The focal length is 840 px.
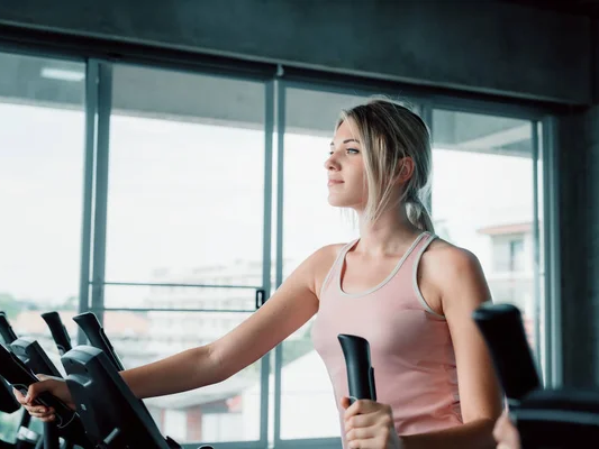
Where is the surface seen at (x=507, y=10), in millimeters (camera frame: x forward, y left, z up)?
(5407, -1349, 1389)

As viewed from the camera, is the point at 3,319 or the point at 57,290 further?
the point at 57,290

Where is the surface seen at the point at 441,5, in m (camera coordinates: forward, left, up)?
(5.20, -0.88, 1.37)

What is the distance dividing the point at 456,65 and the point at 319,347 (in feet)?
12.7

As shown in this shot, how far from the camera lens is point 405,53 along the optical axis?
506 centimetres

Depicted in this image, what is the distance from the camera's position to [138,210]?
447 centimetres

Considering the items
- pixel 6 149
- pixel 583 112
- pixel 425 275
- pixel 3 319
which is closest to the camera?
pixel 425 275

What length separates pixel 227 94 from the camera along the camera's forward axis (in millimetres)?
4767

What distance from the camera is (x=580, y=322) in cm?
569

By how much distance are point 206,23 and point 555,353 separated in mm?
3182

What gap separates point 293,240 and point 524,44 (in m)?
2.06

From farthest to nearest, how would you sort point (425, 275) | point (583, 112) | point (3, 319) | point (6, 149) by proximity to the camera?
point (583, 112), point (6, 149), point (3, 319), point (425, 275)

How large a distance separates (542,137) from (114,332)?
322 centimetres

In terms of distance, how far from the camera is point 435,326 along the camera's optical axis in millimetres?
1549

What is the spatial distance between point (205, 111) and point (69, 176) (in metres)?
0.84

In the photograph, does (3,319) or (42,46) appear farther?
(42,46)

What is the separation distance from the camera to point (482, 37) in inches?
209

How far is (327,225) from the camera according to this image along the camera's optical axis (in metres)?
4.94

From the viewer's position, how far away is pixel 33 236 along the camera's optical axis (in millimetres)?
4180

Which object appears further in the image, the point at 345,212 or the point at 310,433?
the point at 310,433

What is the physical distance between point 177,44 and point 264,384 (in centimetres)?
193

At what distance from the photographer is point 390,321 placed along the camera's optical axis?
5.13ft

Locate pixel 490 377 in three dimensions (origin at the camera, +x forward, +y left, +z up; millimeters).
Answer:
(1334, -306, -245)
